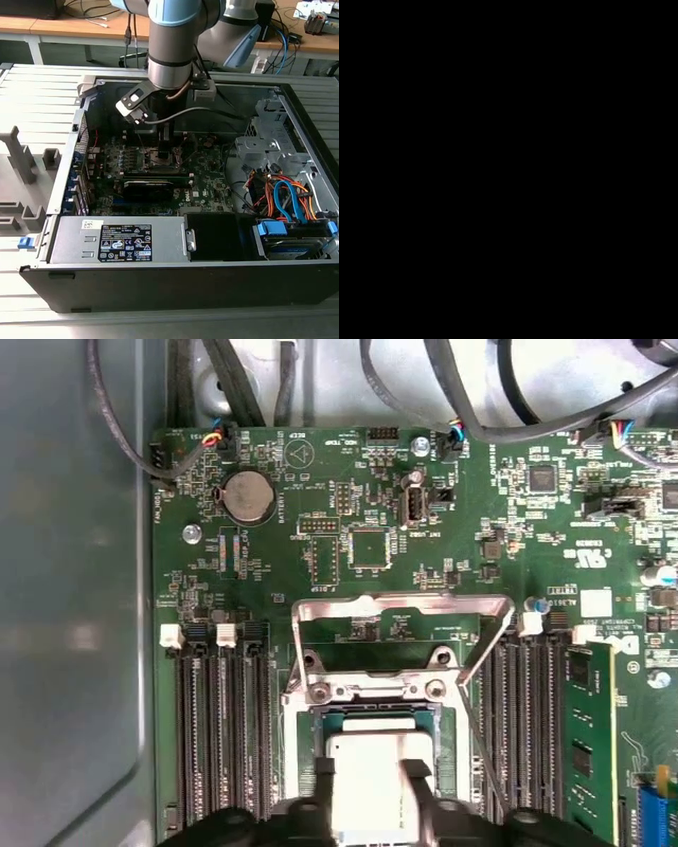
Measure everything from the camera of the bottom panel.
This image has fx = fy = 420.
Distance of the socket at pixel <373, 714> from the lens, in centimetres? Its depth is about 16.7 cm.
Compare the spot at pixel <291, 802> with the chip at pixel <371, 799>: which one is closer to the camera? The spot at pixel <291, 802> sits closer.
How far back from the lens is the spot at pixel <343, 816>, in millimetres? Roughly 157 mm.
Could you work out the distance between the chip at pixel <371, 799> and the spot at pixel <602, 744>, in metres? Best guess: 0.086 m.
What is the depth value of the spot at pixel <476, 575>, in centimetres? The spot at pixel <476, 575> sits about 17.5 cm away.
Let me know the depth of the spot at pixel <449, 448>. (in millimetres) Around 165 mm.
